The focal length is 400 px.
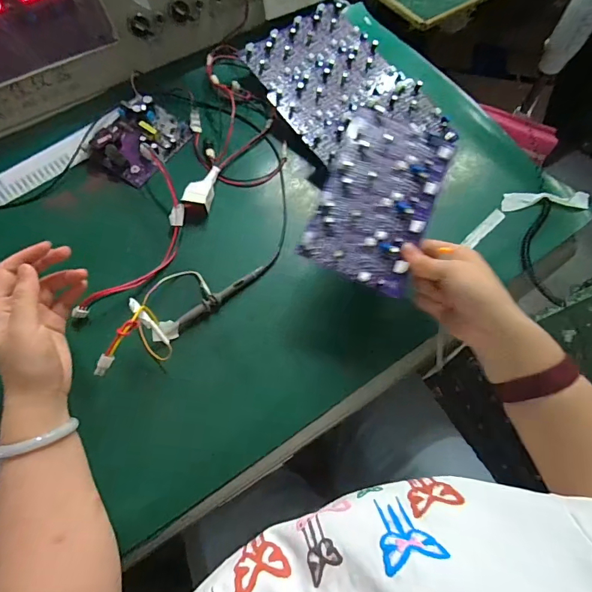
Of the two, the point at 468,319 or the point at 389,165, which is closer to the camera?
the point at 468,319

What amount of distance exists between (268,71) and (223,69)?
0.272 feet

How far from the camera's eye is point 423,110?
548mm

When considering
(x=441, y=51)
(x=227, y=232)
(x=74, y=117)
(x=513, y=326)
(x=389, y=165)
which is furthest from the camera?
(x=441, y=51)

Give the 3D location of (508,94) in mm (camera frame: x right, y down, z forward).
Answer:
(585, -553, 1099)

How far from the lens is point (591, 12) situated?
77.5 centimetres

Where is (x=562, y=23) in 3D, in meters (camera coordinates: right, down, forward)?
(0.550, -0.562, 0.822)

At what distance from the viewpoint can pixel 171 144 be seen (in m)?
0.55

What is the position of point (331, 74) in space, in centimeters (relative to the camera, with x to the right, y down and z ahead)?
(5.1, -31.5, 56.6)

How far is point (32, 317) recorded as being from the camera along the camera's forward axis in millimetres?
334

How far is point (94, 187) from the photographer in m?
0.54

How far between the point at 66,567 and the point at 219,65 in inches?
25.28

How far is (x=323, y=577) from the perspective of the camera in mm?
264

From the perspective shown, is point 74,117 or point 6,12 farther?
point 74,117

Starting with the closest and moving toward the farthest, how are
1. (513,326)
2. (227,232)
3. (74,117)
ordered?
(513,326), (227,232), (74,117)

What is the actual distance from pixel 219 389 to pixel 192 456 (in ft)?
0.24

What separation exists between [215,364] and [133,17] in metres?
0.47

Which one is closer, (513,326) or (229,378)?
(513,326)

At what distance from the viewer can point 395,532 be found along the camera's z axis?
260mm

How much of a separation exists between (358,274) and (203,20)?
1.509 ft

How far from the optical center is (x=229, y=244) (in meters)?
0.51

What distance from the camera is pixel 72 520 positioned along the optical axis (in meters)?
0.33

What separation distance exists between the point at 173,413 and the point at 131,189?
0.30m
